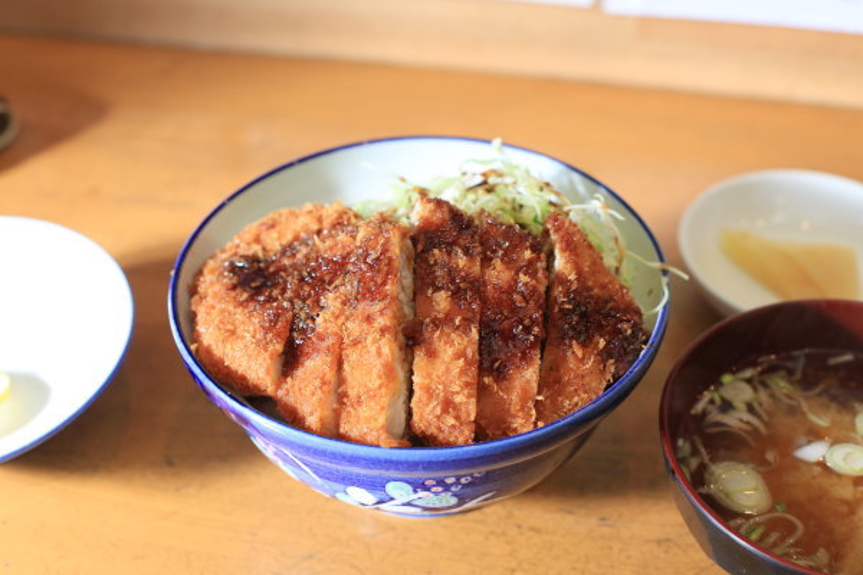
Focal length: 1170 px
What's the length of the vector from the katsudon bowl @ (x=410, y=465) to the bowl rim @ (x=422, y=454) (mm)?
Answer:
5 mm
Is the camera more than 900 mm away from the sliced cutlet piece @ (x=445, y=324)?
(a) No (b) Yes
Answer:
a
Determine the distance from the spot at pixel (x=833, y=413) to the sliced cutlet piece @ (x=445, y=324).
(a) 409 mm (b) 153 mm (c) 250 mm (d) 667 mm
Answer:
b
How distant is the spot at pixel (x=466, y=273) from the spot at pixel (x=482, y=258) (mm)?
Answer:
13 mm
